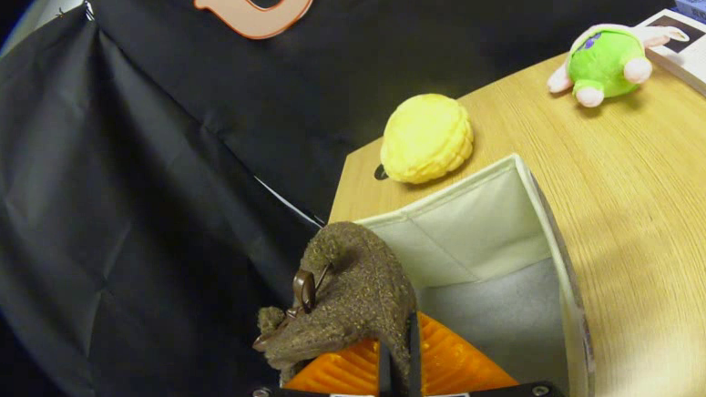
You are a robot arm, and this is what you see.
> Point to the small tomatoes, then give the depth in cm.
The camera can't see the small tomatoes from here.
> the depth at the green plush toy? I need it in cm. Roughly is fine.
Around 23 centimeters
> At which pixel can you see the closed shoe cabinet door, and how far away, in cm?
I can't spot any closed shoe cabinet door.
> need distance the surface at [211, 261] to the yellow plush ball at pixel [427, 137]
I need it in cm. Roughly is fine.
Around 63 centimeters
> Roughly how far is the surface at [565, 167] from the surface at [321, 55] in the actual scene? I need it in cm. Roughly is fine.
Around 59 centimeters
